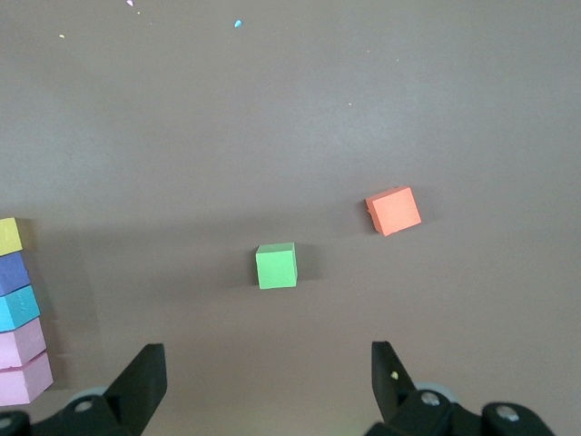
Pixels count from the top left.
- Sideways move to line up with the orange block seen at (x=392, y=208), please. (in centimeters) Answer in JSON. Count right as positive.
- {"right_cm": 16.8}
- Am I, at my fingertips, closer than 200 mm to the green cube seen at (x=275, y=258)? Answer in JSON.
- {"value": false}
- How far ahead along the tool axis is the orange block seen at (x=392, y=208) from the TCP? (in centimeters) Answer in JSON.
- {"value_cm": 38.3}
